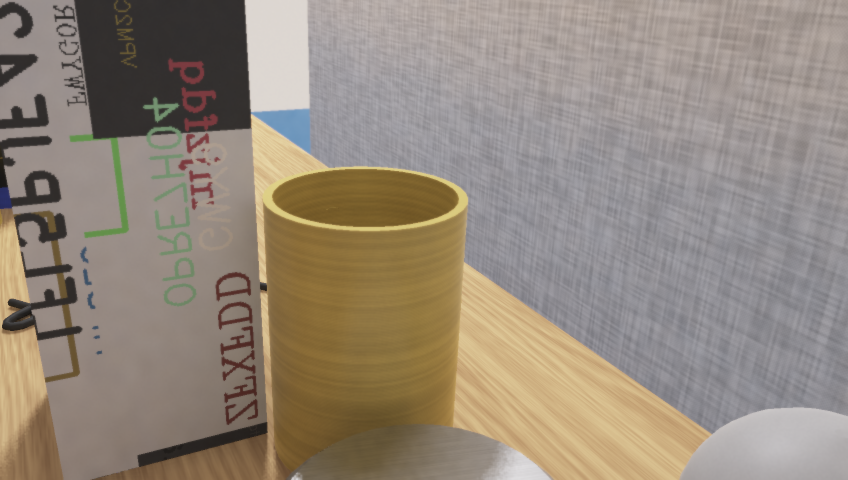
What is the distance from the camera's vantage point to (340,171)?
0.844ft

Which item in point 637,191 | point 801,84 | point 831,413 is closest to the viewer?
point 831,413

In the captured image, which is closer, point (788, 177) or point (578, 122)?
point (788, 177)

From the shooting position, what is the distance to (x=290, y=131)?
434.7 centimetres

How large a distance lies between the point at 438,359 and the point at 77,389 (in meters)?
0.116

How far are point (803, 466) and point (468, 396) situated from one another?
148 millimetres

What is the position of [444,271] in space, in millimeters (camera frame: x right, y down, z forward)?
(6, 10, 218)

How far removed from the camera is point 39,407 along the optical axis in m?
0.272

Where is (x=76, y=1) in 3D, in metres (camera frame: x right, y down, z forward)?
(-0.093, -0.064, 0.185)

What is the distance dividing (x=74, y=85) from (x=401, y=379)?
5.05 inches

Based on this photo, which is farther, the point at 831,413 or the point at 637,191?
the point at 637,191

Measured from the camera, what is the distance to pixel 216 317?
0.235 m

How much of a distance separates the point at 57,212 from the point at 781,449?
0.203 metres

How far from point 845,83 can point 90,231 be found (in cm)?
42.8

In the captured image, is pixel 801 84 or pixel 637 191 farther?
pixel 637 191

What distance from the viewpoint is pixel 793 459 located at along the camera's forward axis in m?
0.162

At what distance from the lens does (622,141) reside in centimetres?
59.5

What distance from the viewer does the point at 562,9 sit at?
2.088 ft

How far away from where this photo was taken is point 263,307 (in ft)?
1.170

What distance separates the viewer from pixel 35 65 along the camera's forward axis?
18.6 cm

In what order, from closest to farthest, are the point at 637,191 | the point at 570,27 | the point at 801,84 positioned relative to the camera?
the point at 801,84 < the point at 637,191 < the point at 570,27

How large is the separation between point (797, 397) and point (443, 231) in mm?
390

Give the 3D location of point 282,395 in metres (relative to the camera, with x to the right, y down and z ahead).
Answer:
(-0.048, 0.053, 0.235)
